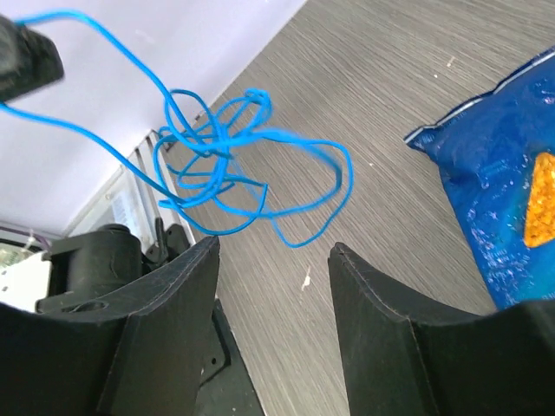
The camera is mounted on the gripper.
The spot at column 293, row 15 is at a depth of 46.9 centimeters.
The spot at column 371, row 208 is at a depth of 30.9 centimeters.
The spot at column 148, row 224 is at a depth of 48.9 centimeters.
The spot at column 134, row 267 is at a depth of 30.9 centimeters.
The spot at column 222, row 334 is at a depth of 35.2 centimeters.
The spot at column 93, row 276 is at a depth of 27.9 centimeters.
